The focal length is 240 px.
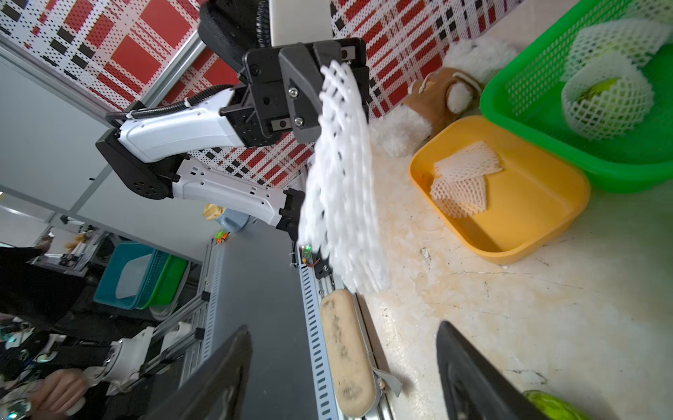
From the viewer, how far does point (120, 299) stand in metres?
1.086

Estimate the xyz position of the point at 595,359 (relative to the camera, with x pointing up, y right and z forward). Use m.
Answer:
(-0.159, 0.285, 0.262)

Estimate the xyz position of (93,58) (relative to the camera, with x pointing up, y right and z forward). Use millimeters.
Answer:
(305, -544, 521)

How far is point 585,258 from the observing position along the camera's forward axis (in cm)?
30.4

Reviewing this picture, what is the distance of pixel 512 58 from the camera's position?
45.7 centimetres

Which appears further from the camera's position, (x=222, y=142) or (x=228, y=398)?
(x=222, y=142)

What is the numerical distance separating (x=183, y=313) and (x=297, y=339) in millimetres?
528

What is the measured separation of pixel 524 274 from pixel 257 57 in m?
0.408

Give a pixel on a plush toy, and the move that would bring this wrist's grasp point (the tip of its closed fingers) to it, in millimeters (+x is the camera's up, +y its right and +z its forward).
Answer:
(437, 98), offset (255, 198, 383)

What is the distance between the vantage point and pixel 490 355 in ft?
1.030

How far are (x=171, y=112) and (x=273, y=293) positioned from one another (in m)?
0.439

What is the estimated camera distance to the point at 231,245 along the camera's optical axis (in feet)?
2.815

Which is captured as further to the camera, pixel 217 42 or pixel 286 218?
pixel 286 218

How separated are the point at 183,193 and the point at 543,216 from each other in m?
0.586

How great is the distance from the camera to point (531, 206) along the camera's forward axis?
1.193 feet

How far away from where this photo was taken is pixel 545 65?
1.309ft

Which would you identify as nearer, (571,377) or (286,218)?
(571,377)

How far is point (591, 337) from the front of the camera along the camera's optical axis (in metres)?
0.271
